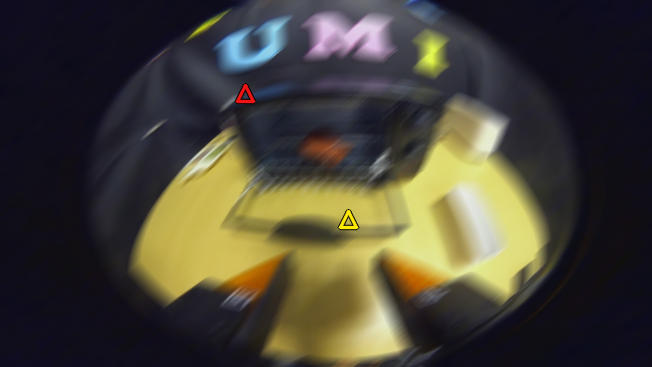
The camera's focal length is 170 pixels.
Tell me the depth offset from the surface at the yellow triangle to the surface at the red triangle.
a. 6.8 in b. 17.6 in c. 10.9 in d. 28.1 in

c. 10.9 in

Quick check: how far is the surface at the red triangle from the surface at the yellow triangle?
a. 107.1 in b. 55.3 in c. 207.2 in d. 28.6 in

d. 28.6 in

